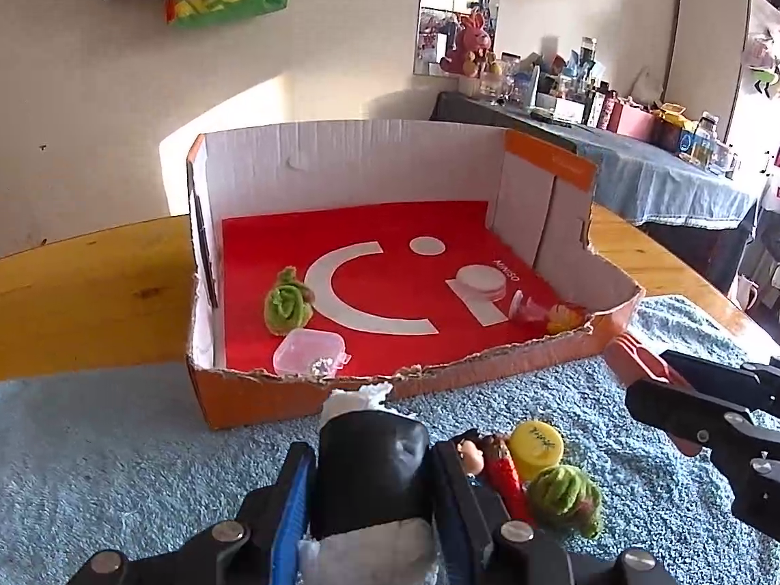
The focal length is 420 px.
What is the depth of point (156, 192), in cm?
127.9
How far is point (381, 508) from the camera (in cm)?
9.6
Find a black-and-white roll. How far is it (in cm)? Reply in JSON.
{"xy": [371, 488], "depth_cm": 9.9}
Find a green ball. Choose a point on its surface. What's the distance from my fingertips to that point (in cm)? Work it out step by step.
Where the fingertips would meet: at (369, 456), depth ≈ 13.1 cm
Green ball: at (289, 304), depth ≈ 24.5 cm
Ahead = object depth − fingertip depth = 24.5 − 13.1 = 11.4 cm
Right of the fingertips ≈ -4.8 cm
Down from the fingertips ≈ -6.0 cm
Distance = √(ahead² + right² + down²) = √(11.4² + (-4.8)² + (-6.0)²) = 13.7 cm
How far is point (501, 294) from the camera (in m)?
0.307
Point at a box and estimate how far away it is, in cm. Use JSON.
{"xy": [261, 403], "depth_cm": 19.5}
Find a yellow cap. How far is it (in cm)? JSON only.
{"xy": [538, 444], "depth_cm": 19.7}
